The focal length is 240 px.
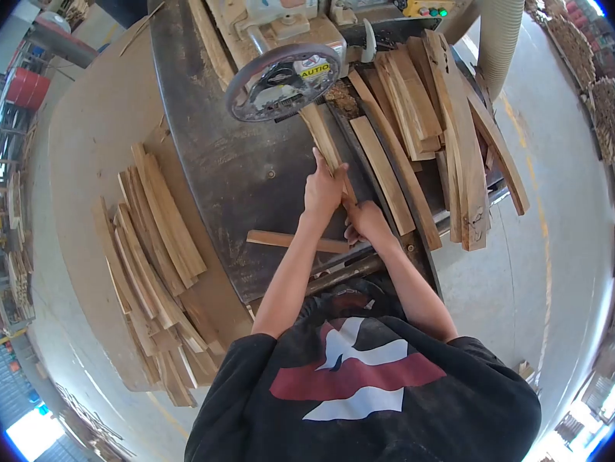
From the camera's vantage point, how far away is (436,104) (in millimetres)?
405

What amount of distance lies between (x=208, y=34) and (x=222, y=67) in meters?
0.136

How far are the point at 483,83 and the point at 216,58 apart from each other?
784mm

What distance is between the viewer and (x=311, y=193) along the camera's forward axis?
1.534ft

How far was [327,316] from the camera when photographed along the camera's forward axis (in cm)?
44.9

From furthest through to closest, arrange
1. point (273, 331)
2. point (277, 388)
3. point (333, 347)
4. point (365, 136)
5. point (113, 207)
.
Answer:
point (113, 207) > point (365, 136) > point (273, 331) > point (333, 347) > point (277, 388)

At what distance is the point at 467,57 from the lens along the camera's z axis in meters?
1.230

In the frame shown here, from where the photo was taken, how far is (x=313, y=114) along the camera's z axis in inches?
19.46

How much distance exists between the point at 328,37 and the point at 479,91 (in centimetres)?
51.8

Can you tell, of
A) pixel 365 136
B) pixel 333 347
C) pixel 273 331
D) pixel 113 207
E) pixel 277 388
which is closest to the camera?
pixel 277 388

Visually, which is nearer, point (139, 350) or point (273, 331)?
point (273, 331)

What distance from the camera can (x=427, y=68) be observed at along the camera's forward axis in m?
0.391

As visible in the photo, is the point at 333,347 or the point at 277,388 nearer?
the point at 277,388

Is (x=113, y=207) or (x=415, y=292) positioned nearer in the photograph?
(x=415, y=292)

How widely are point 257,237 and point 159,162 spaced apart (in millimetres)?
368

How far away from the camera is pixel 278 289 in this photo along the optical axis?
1.317 ft

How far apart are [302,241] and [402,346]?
0.248 meters

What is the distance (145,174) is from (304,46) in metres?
0.527

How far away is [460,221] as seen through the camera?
0.410 m

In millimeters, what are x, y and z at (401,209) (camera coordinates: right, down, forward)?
(206, -45, 488)

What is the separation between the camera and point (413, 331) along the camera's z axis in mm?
322

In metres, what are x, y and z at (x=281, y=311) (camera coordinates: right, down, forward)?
(-0.046, 0.140, 0.397)

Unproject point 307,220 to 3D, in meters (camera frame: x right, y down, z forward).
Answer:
(0.000, -0.021, 0.447)
